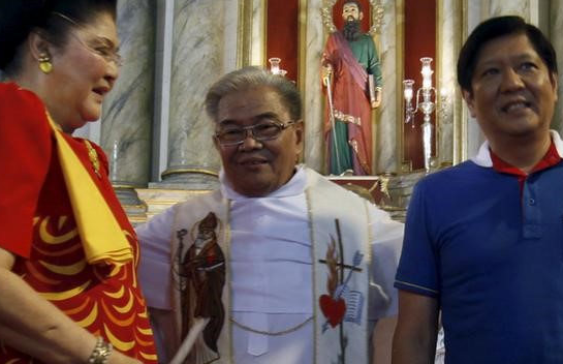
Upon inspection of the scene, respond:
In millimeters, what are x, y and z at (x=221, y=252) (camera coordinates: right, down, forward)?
(-162, 191, 2742)

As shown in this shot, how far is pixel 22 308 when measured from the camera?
178 cm

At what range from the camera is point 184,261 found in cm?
277

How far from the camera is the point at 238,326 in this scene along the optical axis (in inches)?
105

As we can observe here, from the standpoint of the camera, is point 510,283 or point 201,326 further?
point 201,326

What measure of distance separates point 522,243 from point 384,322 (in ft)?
2.50

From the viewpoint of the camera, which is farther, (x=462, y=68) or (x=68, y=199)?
(x=462, y=68)

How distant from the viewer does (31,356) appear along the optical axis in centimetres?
183

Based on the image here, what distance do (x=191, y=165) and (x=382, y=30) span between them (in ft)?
9.68

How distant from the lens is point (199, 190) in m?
8.23

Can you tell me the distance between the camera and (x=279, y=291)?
267 cm

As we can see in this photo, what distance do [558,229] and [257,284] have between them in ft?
2.78

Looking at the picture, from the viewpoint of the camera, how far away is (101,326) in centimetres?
194

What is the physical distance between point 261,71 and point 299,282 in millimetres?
571

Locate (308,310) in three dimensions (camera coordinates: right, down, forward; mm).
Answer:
(71, 339, 2673)

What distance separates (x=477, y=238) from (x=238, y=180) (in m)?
0.76

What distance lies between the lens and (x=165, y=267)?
2781 millimetres

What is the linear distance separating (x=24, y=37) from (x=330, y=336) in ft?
3.74

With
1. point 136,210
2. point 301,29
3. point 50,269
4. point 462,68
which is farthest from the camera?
point 301,29

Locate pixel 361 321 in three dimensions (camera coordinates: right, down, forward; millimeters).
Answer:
(215, 375, 2737)

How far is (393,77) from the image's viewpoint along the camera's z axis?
10206 millimetres

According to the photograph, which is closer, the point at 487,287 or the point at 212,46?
the point at 487,287

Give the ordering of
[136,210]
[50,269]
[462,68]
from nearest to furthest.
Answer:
[50,269] < [462,68] < [136,210]
